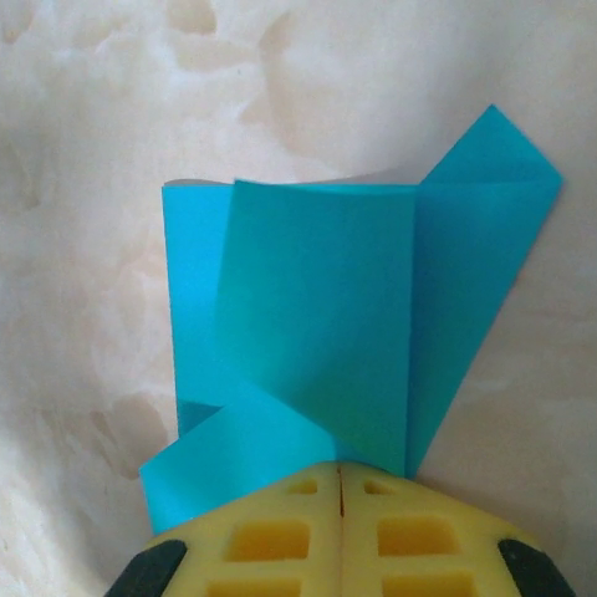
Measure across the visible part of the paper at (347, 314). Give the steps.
Real span ≈ 4.9 cm
Edges: (319, 185), (381, 466)
Span in pixels = sqrt((381 - 319)^2 + (466 - 185)^2) = 288 px
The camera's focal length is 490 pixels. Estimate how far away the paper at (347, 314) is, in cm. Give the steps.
Distance from the camera = focal length * real span / span in pixels = 490 * 4.9 / 288 = 8.3 cm
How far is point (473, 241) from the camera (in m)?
0.067
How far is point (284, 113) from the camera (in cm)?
8.5
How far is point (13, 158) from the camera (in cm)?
14.7
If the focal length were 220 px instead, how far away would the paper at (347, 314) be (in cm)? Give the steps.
Distance from the camera = focal length * real span / span in pixels = 220 * 4.9 / 288 = 3.7 cm
